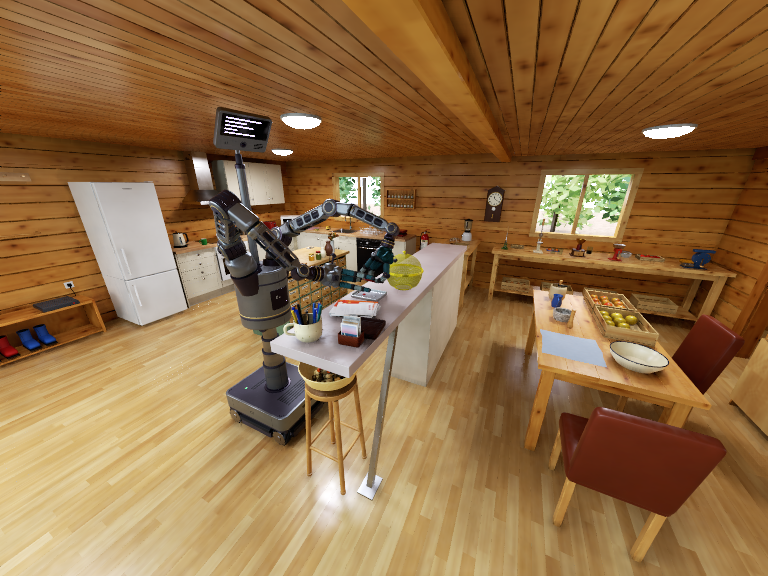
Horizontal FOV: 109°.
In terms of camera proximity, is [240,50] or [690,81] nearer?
[240,50]

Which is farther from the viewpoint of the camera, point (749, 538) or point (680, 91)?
point (749, 538)

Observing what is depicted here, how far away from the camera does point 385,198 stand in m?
5.514

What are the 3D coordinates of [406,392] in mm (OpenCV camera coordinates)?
(212, 986, 2583)

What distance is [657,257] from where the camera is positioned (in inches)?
149.24

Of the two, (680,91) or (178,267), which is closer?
(680,91)

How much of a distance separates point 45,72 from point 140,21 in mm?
942

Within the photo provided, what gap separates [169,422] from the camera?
2.245 meters

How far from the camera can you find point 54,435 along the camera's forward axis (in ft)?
6.969

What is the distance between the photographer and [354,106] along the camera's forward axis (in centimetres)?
186.3

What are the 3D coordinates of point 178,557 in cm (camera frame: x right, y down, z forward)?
(-107.6, 141.1, 143.3)

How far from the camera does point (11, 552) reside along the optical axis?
1.450 m

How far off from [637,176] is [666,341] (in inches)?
88.48

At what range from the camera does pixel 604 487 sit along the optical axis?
135.5cm

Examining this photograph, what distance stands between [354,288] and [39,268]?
14.133 feet

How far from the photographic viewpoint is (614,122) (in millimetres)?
2016

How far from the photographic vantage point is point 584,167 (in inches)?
158.39

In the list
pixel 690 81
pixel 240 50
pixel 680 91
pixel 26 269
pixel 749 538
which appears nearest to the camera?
pixel 240 50

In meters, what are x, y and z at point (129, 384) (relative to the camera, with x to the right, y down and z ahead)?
(-2.480, 0.940, 2.668)

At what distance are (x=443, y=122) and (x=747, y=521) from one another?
10.784 ft

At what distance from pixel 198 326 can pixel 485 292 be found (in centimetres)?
460.3

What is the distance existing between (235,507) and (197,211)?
4690mm

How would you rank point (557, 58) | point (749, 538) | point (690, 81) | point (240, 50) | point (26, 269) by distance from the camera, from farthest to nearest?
point (26, 269) > point (749, 538) > point (690, 81) > point (240, 50) > point (557, 58)
